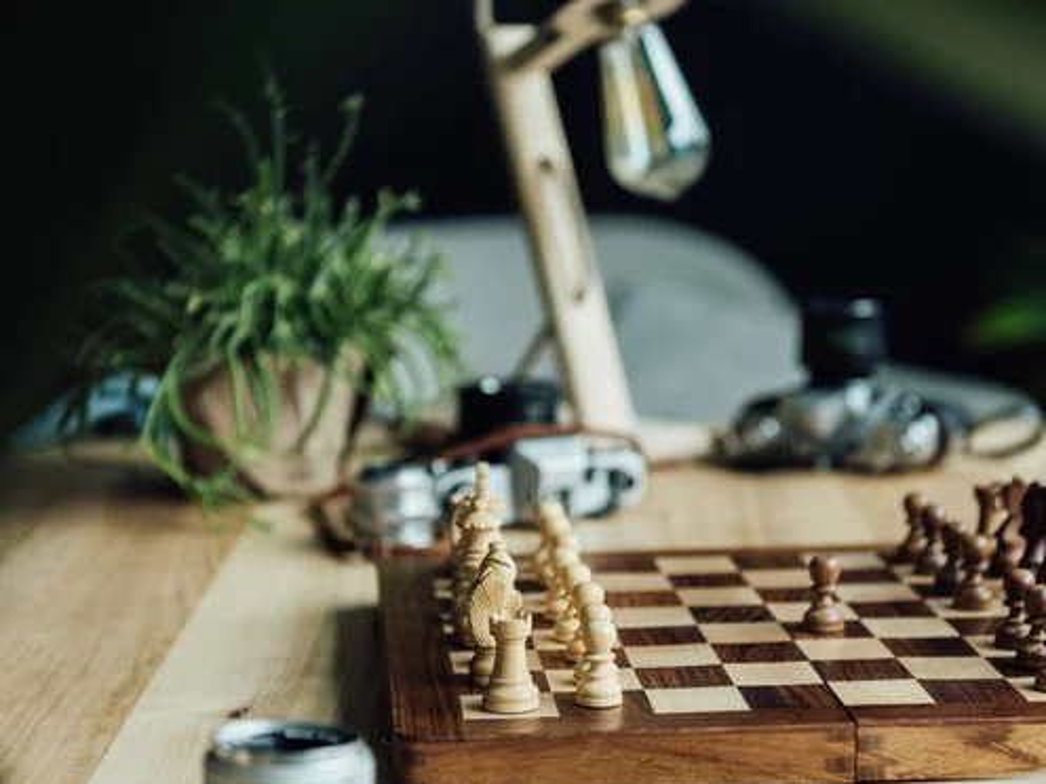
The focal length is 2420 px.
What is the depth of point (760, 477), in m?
1.355
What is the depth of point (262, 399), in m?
1.240
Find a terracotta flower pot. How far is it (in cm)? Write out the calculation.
Pixel: (285, 430)
Edges: (190, 420), (351, 428)
Span in the image = sqrt((351 - 190)**2 + (428 - 420)**2) = 161 px
Real span ~ 8.4 cm
Distance from the camera = focal length * real span / span in the image = 2420 * 8.4 / 161 = 126.3 cm
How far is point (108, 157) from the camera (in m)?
0.415
